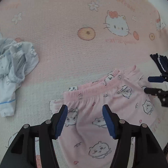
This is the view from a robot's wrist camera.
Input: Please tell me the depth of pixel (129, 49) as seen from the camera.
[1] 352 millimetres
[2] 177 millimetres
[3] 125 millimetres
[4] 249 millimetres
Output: 1
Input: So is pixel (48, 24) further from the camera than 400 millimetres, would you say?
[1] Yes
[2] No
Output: 2
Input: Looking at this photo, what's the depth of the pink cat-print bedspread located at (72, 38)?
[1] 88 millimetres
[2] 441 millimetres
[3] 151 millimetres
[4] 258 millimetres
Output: 4
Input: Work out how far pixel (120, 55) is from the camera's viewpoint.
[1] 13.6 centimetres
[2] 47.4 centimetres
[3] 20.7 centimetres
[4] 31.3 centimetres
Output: 4
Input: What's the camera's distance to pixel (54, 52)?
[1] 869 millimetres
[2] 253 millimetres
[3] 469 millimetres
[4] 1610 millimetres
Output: 2
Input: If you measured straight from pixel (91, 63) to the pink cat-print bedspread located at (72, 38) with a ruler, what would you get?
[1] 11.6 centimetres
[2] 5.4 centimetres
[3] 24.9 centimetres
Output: 1
